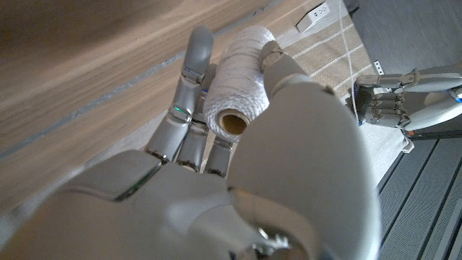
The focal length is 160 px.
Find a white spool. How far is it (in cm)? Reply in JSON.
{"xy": [234, 91], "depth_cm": 10.3}
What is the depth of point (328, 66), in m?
0.76
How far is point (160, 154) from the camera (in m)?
0.09
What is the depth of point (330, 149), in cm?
5.2
